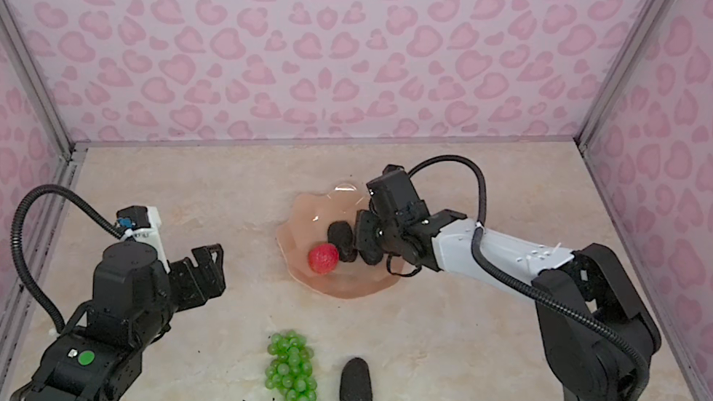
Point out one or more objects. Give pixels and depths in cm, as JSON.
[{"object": "green fake grape bunch", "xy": [291, 372], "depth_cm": 85.0}]
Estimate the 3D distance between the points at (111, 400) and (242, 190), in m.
0.65
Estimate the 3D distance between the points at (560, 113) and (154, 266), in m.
1.01
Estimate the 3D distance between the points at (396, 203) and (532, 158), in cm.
58.8
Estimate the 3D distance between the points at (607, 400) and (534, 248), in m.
0.16
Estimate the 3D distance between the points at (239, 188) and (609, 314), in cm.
75.9
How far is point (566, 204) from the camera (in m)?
1.13
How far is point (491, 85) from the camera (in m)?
1.16
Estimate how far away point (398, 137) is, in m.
1.26
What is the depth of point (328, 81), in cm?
114.5
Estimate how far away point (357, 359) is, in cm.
88.8
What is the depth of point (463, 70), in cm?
113.0
